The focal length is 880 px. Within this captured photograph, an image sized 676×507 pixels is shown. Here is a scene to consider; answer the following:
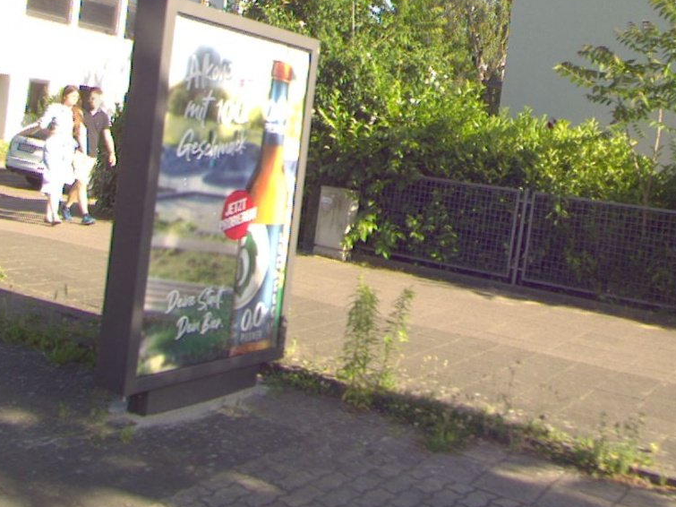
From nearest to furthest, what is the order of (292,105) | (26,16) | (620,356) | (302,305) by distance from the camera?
(292,105) → (620,356) → (302,305) → (26,16)

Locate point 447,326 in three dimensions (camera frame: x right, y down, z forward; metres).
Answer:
(0.89, 0.56, 7.14)

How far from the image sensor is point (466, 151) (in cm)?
981

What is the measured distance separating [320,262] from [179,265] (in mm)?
5250

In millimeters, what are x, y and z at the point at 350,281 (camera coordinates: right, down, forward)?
(138, 261, 8824)

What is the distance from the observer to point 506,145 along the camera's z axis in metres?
9.77

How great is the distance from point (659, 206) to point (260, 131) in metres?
5.64

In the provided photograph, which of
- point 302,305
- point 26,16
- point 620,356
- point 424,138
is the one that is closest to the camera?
point 620,356

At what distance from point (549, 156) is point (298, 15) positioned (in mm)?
4117

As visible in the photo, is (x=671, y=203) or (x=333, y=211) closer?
(x=671, y=203)

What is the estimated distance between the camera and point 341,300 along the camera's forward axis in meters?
7.78

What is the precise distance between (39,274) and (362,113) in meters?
4.36

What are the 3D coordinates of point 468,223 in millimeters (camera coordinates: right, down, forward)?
(1457, -321, 9696)

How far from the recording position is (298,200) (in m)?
5.26

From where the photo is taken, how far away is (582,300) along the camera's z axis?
8.82 metres

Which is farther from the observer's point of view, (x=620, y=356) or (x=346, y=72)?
(x=346, y=72)

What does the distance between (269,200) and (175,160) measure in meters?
0.80

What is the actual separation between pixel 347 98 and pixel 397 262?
2115 millimetres

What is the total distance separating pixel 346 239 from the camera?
33.1ft

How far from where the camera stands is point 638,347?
719cm

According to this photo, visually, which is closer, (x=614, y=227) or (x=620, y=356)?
(x=620, y=356)

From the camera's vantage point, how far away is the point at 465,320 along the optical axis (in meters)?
7.47

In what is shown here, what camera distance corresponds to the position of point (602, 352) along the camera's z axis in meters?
6.78
